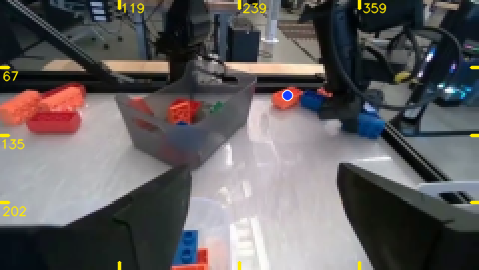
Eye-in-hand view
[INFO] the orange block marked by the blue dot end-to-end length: 7.1 centimetres
